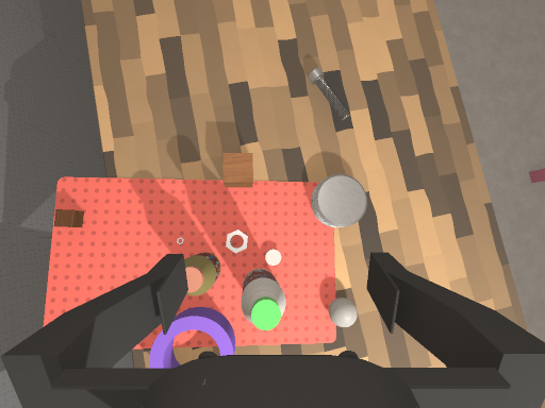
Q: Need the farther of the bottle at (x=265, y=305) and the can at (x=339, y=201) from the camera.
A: The can is deeper.
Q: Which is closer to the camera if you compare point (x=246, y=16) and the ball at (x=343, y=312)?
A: I'd say the ball at (x=343, y=312).
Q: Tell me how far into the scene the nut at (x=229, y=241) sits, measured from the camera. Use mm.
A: Its depth is about 415 mm.
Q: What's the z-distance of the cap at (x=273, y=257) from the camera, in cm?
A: 42.2 cm from the camera.
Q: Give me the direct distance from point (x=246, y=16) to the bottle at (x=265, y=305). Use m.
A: roughly 0.489 m
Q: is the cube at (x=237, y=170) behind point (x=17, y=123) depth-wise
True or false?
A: False
